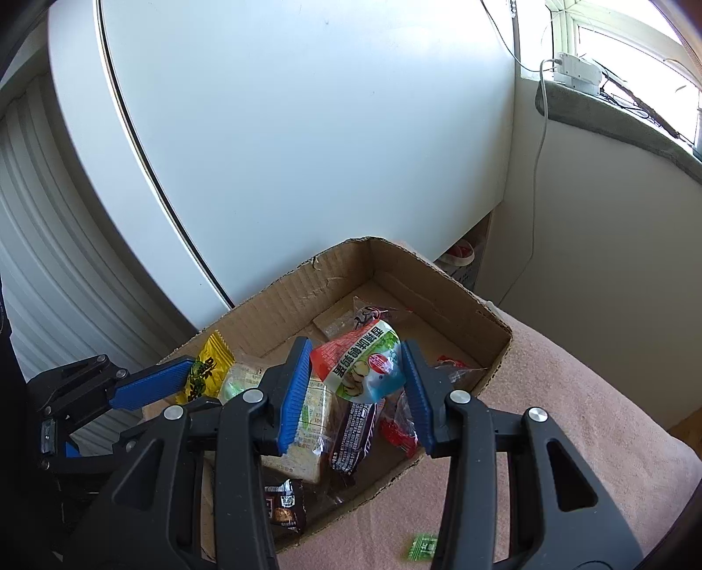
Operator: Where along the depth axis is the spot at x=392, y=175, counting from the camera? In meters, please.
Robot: 0.295m
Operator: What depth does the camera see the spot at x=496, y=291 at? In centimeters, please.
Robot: 71.6cm
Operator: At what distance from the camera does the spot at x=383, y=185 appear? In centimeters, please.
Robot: 29.6cm
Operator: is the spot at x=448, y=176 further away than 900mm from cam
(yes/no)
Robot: no
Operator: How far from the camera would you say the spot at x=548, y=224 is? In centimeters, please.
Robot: 47.8cm
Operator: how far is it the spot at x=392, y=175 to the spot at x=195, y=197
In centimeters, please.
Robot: 21.3cm
